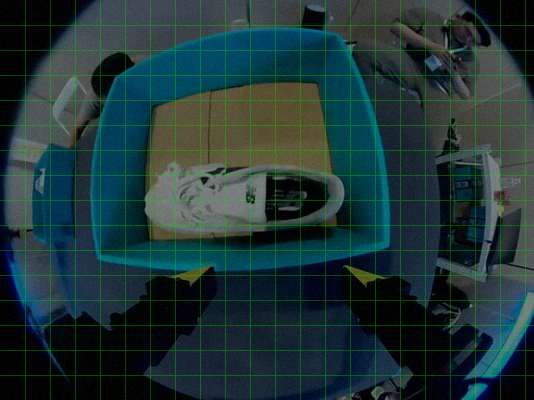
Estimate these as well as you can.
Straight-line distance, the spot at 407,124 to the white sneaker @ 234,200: 42 cm.
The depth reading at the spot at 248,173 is 19 cm.
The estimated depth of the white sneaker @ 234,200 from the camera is 19 cm.
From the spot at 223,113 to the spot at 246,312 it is 38 cm.
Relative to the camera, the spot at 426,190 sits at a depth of 31 cm.
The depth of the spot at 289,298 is 29 cm.
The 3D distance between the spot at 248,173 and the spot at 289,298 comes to 23 cm.
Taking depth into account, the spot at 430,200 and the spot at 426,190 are 3 cm apart.
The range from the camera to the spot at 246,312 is 28 cm.
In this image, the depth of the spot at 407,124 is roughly 30 cm.
